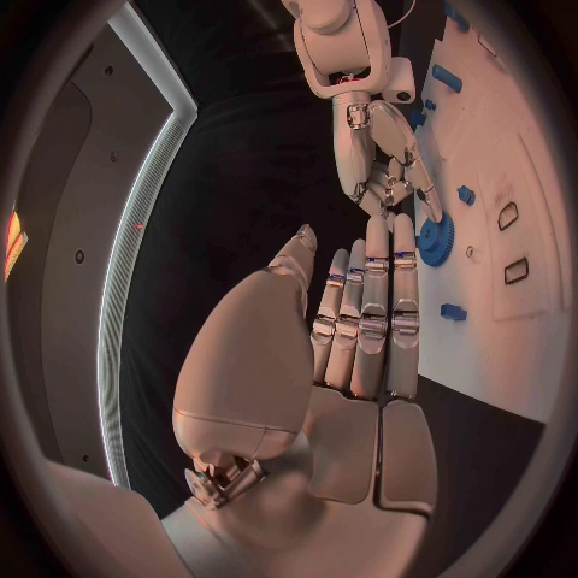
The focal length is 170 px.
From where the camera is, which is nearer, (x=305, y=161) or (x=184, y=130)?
(x=305, y=161)

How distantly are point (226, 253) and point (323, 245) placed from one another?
399 mm

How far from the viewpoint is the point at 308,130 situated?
0.680 m

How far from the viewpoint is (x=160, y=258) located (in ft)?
2.440

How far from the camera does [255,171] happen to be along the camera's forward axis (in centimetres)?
69.2

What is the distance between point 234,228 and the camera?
67.0 cm

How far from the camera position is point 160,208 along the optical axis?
2.638ft

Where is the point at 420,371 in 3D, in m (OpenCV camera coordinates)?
(0.174, 0.088, 0.169)

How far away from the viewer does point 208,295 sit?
25.73 inches

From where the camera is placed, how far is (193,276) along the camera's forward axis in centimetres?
68.1

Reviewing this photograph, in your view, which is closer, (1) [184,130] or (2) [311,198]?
(2) [311,198]

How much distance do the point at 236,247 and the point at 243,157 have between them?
41.2 cm

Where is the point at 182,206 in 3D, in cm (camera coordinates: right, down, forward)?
(-61.5, -37.8, 75.6)

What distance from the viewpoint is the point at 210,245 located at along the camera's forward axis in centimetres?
68.2

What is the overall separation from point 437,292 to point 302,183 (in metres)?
0.621

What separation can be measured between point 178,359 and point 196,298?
0.864 ft

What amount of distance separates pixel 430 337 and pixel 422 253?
0.095m

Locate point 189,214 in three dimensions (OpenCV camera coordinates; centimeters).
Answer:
(-54.0, -32.0, 73.5)

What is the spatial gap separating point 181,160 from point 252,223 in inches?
30.62

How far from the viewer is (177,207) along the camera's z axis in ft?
2.510

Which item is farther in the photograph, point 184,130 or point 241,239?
point 184,130
